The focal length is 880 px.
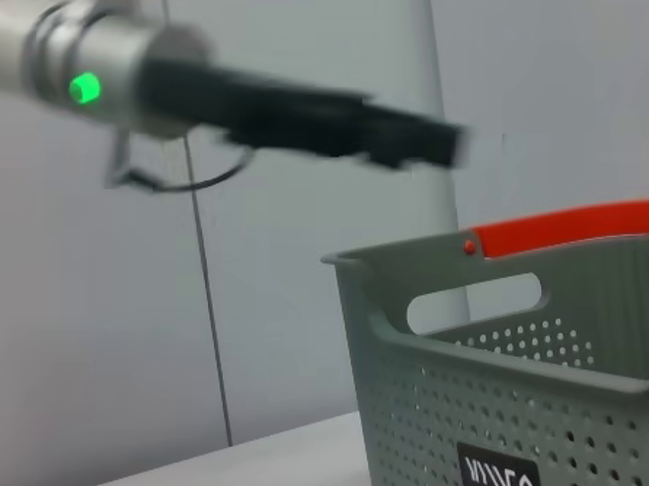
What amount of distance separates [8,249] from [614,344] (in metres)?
0.523

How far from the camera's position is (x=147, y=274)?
33.40 inches

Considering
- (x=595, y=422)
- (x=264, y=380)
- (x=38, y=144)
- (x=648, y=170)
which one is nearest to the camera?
(x=595, y=422)

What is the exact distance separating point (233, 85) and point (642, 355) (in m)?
0.340

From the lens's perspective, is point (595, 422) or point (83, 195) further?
point (83, 195)

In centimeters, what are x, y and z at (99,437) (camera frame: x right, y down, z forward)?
(-21.1, 18.2, 83.8)

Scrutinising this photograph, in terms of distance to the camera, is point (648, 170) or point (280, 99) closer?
point (280, 99)

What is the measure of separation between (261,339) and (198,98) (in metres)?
0.443

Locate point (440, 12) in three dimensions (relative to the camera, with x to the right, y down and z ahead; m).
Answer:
(0.117, -0.234, 0.888)

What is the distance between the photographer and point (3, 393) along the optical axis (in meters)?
0.804

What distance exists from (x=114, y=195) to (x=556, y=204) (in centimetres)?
40.6

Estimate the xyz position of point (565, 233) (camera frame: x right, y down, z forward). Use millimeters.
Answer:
(168, -7, 617)

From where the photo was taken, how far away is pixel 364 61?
0.911 metres

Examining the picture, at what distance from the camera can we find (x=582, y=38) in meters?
0.699

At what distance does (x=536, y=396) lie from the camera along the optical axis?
35.7cm

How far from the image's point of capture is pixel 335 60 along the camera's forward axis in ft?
2.954

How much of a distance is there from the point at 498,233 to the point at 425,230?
1.144 feet

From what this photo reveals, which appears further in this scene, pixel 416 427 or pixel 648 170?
pixel 648 170

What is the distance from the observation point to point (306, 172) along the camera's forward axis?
0.899 m

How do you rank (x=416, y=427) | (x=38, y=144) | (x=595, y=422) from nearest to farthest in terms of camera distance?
1. (x=595, y=422)
2. (x=416, y=427)
3. (x=38, y=144)

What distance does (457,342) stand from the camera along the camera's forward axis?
0.584 meters

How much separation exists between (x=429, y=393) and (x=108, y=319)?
47.9cm

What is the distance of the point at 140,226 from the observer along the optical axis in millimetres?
843
